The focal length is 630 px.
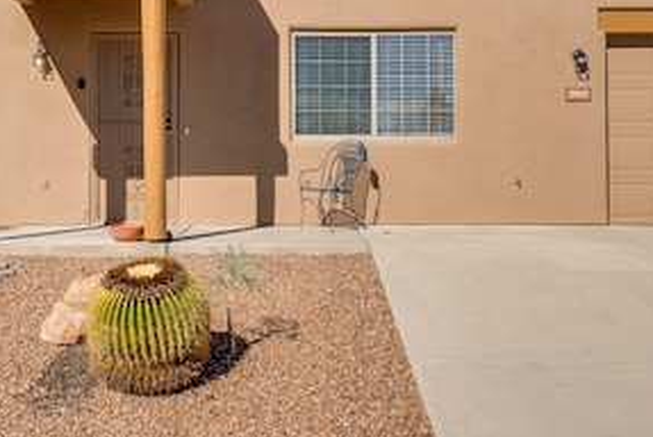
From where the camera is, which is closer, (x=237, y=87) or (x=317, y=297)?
(x=317, y=297)

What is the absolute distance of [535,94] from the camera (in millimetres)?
7586

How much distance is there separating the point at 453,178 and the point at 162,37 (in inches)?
148

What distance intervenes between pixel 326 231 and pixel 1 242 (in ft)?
11.1

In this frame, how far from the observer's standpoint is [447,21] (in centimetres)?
744

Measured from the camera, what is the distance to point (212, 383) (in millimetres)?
3607

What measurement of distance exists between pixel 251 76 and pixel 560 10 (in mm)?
3834

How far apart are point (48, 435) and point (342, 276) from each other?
115 inches

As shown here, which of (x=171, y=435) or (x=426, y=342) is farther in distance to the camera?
(x=426, y=342)

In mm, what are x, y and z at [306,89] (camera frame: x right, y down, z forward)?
(-254, -1590, 7573)

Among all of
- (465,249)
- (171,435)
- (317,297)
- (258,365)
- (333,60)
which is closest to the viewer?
(171,435)

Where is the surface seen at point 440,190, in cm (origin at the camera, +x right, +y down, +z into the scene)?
(137, -38, 770)

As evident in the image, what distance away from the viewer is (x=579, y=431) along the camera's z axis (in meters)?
3.16

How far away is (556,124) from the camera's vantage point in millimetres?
7633

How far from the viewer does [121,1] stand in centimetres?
727

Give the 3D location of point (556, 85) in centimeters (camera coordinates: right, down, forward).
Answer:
(278, -164, 758)

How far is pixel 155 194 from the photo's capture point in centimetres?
636

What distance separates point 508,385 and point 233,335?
1685 millimetres

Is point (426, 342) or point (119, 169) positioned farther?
point (119, 169)

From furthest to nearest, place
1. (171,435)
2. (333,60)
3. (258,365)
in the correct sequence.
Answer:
(333,60) > (258,365) > (171,435)

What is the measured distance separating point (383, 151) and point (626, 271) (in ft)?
10.00

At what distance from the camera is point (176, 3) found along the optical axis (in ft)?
23.7

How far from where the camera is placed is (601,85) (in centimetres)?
759
